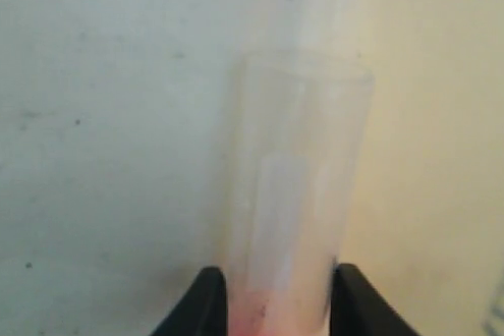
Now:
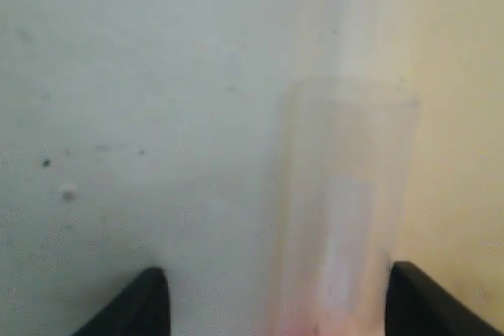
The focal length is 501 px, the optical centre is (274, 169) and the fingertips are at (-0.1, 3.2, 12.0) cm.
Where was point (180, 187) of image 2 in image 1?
[123, 162]
